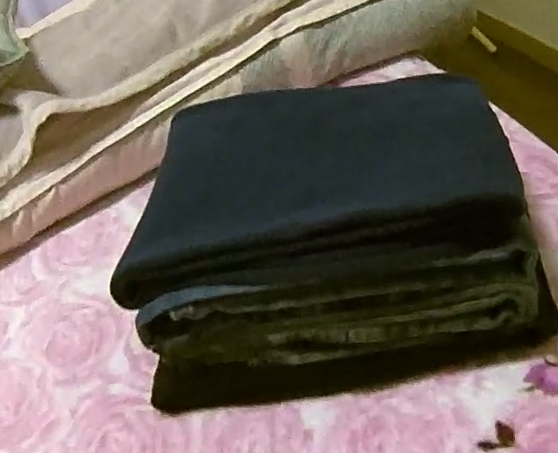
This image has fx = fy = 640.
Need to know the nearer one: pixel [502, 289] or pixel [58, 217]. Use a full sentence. Looking at pixel [502, 289] and pixel [58, 217], what sits nearer the lens is pixel [502, 289].
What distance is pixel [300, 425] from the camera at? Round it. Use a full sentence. From the viewpoint of this photo, pixel [300, 425] is 49 cm away.
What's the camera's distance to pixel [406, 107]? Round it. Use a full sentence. Measured from the camera, pixel [406, 107] is 51 cm away.
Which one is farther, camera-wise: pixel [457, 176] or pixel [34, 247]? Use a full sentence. Of pixel [457, 176] and pixel [34, 247], the one with the larger depth is pixel [34, 247].
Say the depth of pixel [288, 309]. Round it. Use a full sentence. Pixel [288, 309] sits 48 cm from the camera.
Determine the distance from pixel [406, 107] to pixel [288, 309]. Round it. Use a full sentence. Going straight from pixel [406, 107] to pixel [288, 309] covers 19 cm.
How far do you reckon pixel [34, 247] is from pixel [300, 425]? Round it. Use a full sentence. The 3D distance between pixel [34, 247] and pixel [300, 425] comes to 46 cm.
